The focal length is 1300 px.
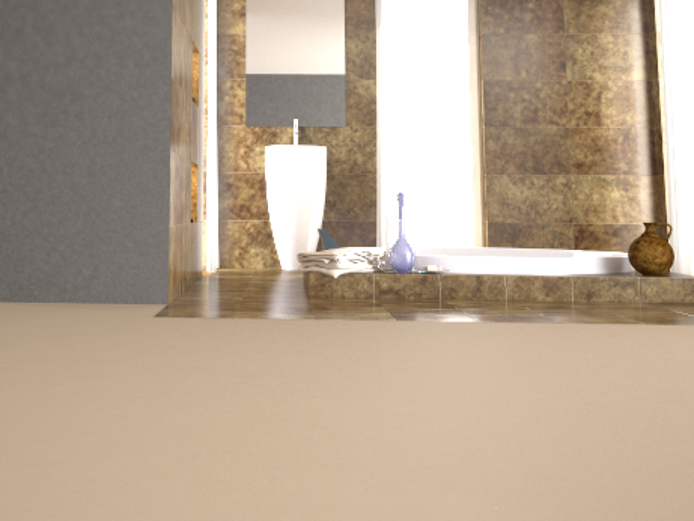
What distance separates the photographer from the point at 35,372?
367 centimetres

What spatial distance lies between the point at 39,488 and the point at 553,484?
86cm

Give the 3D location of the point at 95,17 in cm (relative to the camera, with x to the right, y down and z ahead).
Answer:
(-122, -116, 619)

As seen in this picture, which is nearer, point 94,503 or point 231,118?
point 94,503

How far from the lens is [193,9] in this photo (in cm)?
767

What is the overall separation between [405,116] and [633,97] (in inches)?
68.1

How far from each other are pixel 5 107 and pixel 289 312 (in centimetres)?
170

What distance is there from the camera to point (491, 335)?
5.06 metres

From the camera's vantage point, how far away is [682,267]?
950 cm

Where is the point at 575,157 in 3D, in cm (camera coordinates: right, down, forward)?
(172, -80, 1018)

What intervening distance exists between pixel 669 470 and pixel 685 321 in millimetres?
3406

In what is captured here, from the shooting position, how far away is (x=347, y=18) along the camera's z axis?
10058 millimetres

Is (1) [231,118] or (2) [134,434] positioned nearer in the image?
(2) [134,434]

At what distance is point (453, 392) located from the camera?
3486 millimetres

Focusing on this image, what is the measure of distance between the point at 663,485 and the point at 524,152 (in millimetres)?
7895

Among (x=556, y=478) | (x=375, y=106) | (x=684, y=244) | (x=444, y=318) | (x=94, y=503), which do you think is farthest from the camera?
(x=375, y=106)

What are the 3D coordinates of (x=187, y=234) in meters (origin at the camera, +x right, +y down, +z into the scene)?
(-0.89, -0.14, 7.43)

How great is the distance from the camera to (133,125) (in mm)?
6226

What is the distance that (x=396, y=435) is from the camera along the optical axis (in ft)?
9.23

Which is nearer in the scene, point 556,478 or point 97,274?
point 556,478

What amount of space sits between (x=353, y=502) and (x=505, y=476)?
356 mm

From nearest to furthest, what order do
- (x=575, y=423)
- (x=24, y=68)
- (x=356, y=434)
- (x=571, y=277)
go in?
1. (x=356, y=434)
2. (x=575, y=423)
3. (x=24, y=68)
4. (x=571, y=277)

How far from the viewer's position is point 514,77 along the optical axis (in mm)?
10136
